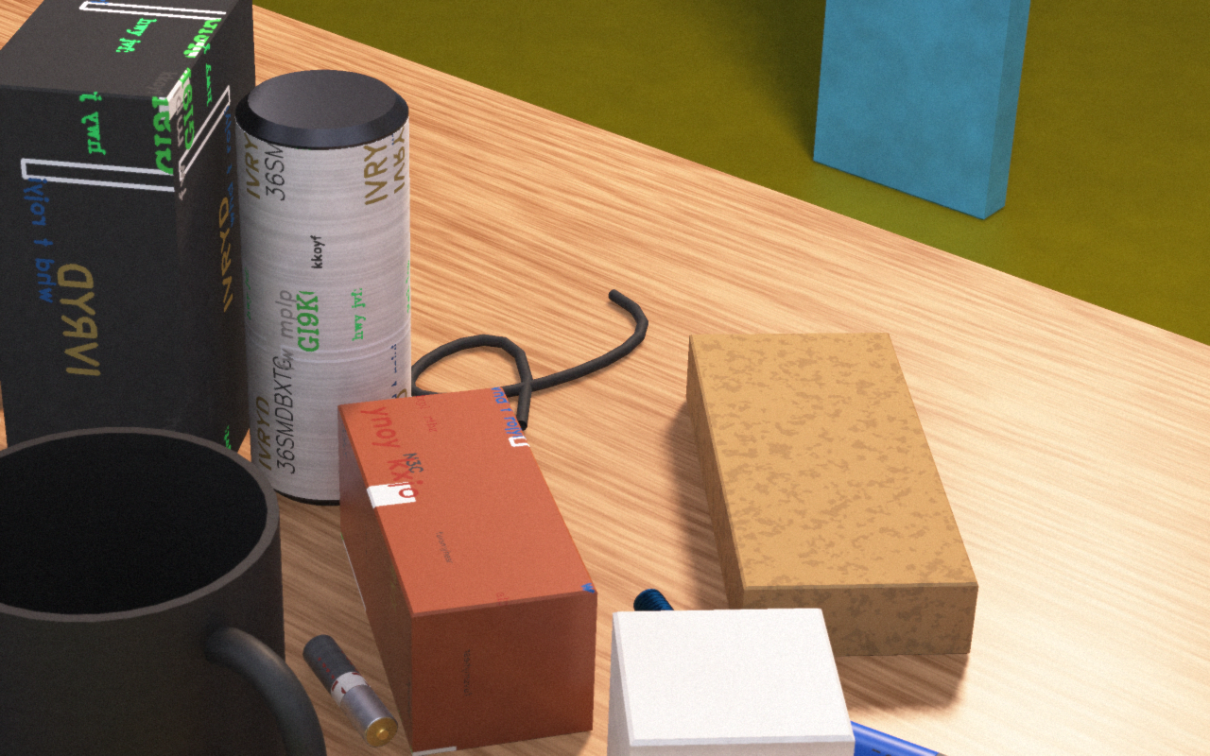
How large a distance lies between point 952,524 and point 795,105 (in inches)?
106.03

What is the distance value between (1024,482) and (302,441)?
24.1 cm

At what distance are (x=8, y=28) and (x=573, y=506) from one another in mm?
472

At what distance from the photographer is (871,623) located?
2.415ft

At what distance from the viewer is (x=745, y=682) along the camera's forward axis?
636 millimetres

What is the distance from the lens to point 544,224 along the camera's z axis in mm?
986

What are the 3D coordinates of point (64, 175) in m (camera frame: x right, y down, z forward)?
(-0.158, -0.059, 0.724)

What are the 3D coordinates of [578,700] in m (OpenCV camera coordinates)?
(-0.008, 0.091, 0.700)

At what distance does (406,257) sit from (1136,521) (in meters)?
0.254

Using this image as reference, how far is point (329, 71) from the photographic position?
2.542 ft

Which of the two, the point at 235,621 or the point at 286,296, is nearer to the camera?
the point at 235,621

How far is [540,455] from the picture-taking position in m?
0.836

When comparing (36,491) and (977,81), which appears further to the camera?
(977,81)

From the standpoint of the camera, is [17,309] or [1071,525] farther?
[1071,525]

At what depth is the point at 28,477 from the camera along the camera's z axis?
670 mm

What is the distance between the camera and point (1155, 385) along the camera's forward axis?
2.920 feet

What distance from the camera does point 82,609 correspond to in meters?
0.699
